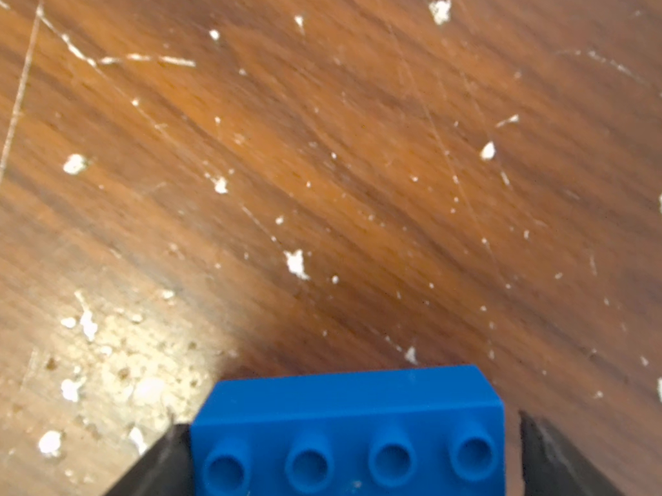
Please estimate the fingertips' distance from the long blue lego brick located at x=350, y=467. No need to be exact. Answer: 0.01 metres
